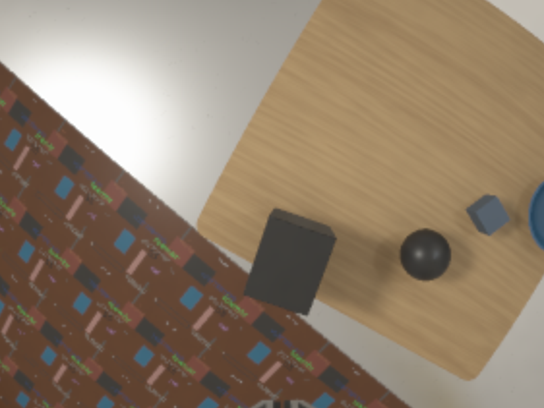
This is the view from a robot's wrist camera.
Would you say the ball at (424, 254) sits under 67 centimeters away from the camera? Yes
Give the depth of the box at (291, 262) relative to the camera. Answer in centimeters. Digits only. 34.1
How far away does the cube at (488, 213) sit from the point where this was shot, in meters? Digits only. 0.376
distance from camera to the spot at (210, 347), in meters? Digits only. 1.149
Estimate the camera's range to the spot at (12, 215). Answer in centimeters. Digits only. 116.0
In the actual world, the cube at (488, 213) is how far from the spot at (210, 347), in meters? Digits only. 0.947
